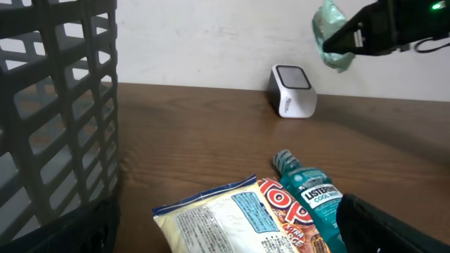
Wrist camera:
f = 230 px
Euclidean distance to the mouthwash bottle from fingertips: 214 millimetres
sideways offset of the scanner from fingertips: Right 138 millimetres
